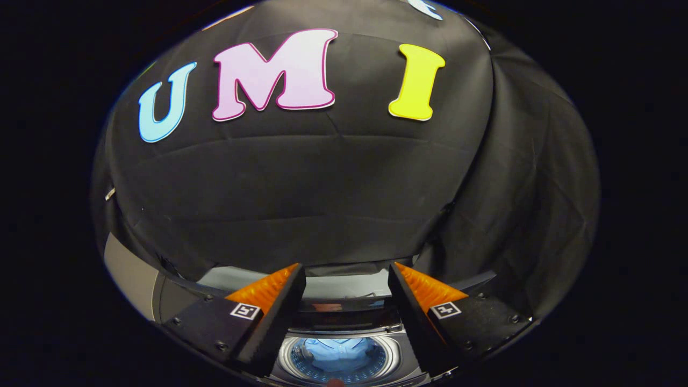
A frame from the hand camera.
[INFO] more distant: the spot at pixel [305, 238] or the spot at pixel [219, 141]: spot at pixel [305, 238]
[INFO] camera range to the spot at pixel [297, 156] (centimeters): 48.3
[INFO] range to the spot at pixel [477, 244] (centimeters): 56.7
[INFO] farther one between the spot at pixel [295, 81] and the spot at pixel [260, 157]: spot at pixel [260, 157]
[INFO] depth of the spot at pixel [429, 226] (centimeters): 78.3
[INFO] the spot at pixel [305, 238]–the spot at pixel [260, 157] distance (centimeters): 40.8
